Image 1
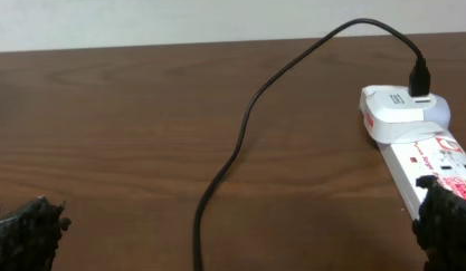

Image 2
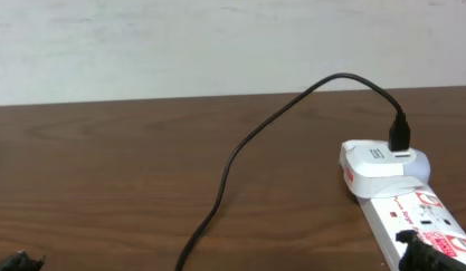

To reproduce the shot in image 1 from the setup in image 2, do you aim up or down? down
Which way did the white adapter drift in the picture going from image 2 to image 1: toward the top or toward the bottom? toward the top
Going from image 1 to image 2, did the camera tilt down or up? up
